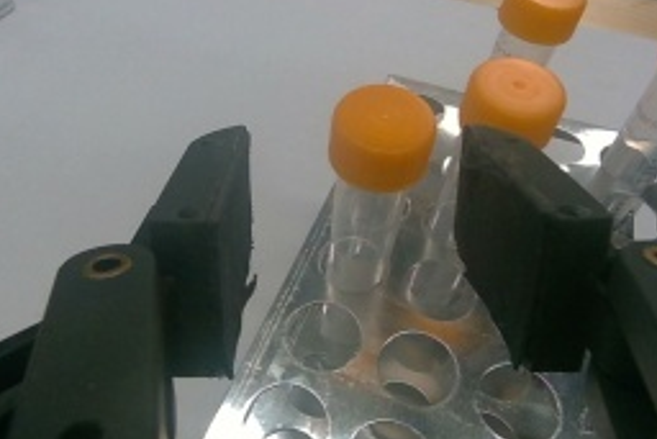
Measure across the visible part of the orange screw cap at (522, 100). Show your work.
Physical size ~ 2.0 cm
Edges: (468, 84), (561, 112)
Apparent size = sqrt((561 - 468)**2 + (112 - 84)**2) = 97 px
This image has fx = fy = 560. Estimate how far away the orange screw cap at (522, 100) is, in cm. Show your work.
Depth = focal length * physical size / apparent size = 560 * 2.0 / 97 = 11.5 cm
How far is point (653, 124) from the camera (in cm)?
15.8
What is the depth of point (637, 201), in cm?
17.0
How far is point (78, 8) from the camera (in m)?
0.371
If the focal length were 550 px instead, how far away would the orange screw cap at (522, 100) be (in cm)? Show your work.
Depth = focal length * physical size / apparent size = 550 * 2.0 / 97 = 11.3 cm
